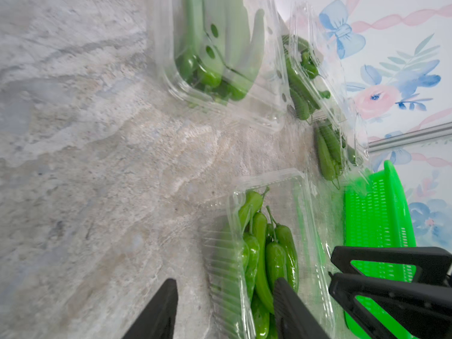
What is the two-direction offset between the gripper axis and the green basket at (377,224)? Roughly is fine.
It's 30 cm right and 18 cm down in the gripper's frame.
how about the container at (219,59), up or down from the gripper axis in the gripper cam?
It's up.
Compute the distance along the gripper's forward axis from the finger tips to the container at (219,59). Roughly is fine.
8 cm more.
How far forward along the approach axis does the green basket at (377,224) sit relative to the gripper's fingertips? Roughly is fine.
24 cm forward.
